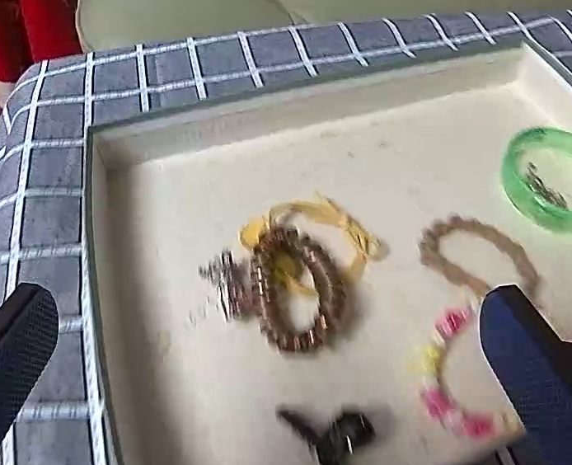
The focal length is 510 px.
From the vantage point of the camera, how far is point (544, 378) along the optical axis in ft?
0.275

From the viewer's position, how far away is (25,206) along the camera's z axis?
0.259 meters

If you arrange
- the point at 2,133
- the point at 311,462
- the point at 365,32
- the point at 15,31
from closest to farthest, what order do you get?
the point at 311,462
the point at 2,133
the point at 365,32
the point at 15,31

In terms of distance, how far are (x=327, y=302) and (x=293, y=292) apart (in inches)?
0.69

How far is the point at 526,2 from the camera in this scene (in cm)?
61.7

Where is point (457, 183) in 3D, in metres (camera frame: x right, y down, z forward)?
(0.095, -0.025, 0.270)

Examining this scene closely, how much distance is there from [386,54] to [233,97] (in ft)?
0.489

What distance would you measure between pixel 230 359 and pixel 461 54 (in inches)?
9.23

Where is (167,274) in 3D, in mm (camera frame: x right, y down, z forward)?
(-56, 21, 237)

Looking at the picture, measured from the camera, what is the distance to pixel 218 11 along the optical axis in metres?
0.539

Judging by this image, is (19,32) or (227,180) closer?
(227,180)

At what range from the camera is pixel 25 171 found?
0.275 metres

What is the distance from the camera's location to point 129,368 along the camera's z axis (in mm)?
202

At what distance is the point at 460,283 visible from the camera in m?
0.230

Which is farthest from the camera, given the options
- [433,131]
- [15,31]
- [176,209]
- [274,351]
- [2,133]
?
[15,31]

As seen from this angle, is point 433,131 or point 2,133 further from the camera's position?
point 2,133

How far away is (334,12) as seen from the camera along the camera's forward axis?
1.935 ft

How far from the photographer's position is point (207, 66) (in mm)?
350

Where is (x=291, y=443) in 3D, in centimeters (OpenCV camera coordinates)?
(0.3, 8.4, 18.9)

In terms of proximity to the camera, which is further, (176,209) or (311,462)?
(176,209)

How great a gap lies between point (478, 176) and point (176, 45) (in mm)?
238

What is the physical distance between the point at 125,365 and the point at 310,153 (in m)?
0.155

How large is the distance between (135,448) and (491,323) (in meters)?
0.134
